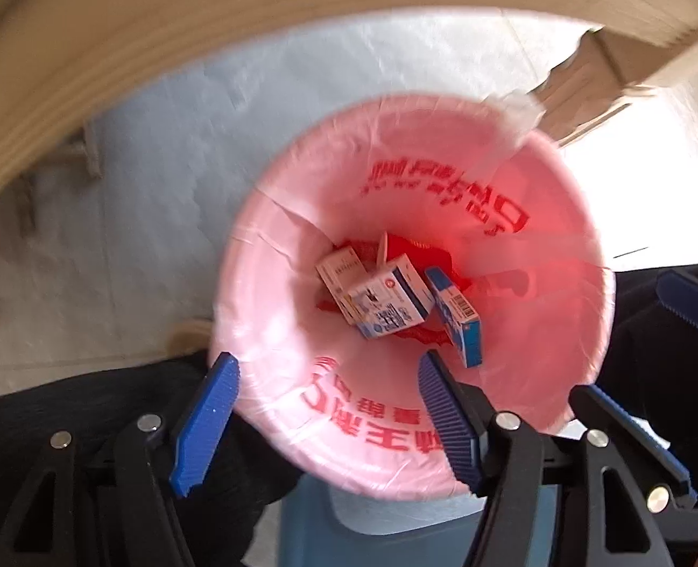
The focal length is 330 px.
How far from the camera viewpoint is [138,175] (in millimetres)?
447

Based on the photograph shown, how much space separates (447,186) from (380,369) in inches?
7.49

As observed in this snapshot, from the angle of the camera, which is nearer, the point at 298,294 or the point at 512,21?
the point at 298,294

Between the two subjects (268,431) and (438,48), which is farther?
(438,48)

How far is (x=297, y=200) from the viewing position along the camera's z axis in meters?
0.21

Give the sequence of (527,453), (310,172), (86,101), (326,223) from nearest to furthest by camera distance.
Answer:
(527,453) < (86,101) < (310,172) < (326,223)

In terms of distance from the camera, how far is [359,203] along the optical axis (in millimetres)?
313

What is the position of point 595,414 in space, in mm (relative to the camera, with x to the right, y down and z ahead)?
(75, 40, 74)

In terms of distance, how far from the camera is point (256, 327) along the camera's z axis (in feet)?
0.63

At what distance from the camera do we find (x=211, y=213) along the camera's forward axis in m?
0.45

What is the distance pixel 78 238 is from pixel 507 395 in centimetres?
67.7

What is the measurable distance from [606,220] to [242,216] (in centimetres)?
57.9

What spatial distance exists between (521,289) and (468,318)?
2.30 inches

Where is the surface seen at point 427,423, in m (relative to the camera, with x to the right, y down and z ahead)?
(0.069, 0.120, 0.262)

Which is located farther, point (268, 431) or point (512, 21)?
point (512, 21)

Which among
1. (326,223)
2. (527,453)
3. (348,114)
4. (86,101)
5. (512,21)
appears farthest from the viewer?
(512,21)

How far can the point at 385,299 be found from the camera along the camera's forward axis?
1.099 feet

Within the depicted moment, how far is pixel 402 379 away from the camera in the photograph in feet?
1.06

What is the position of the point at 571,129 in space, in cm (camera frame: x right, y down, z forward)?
(23.9, -16.1, 26.6)

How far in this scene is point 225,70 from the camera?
17.35 inches

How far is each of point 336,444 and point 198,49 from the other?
22.8 cm

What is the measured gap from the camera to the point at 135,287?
17.89 inches

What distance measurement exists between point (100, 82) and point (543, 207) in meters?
0.27
